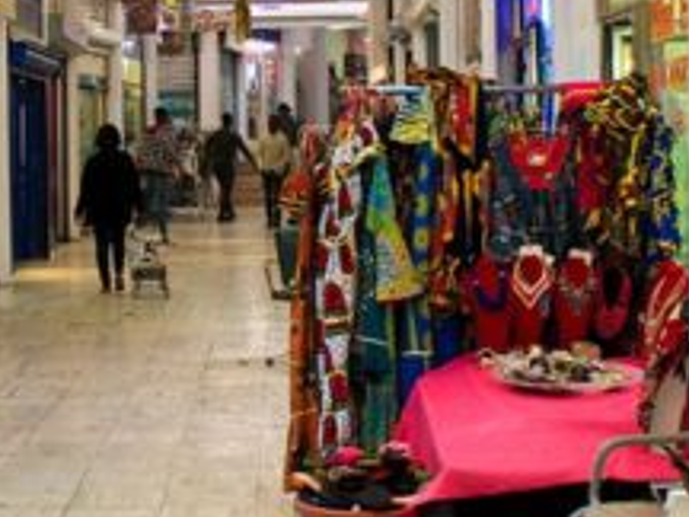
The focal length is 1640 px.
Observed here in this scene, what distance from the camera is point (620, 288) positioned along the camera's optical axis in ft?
17.9

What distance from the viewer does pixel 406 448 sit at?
196 inches

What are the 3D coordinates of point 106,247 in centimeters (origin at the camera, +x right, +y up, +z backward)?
(-208, 9, -1425)

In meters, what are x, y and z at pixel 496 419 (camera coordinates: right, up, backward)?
(0.40, -0.43, -4.52)

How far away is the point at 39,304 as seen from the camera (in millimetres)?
12920

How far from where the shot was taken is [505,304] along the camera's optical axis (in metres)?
5.42

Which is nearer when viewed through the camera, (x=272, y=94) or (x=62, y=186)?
(x=62, y=186)

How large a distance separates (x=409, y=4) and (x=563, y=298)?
11751 millimetres

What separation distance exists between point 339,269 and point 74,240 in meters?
15.0

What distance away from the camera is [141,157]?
18.4 metres

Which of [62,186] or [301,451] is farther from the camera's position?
[62,186]

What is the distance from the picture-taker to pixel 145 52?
27658 millimetres

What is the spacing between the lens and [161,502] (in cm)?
611

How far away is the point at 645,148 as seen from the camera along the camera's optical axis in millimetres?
5334

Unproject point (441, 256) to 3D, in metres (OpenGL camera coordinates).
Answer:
(0.31, 0.01, -5.38)

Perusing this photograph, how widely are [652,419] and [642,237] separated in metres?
1.03

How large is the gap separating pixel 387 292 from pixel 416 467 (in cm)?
75

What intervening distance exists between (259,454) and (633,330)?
2.07 meters

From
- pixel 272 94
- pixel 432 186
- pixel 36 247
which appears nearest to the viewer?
pixel 432 186

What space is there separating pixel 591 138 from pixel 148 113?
23.3m

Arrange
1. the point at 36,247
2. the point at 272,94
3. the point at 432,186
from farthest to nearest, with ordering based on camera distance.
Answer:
the point at 272,94
the point at 36,247
the point at 432,186

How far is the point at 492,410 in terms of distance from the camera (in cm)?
464
